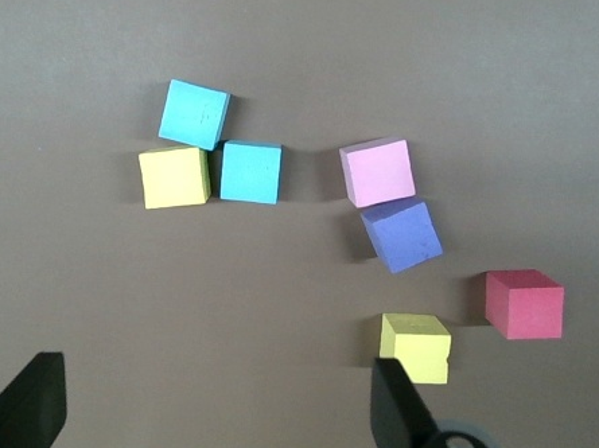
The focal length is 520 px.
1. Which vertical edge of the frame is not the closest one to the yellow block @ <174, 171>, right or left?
Right
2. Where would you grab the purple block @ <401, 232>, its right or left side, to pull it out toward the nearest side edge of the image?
Right
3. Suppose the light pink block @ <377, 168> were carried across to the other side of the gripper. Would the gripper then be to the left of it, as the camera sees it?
No
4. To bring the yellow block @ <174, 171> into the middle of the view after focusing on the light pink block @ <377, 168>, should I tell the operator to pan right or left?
Left
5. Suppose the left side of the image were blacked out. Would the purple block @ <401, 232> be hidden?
No
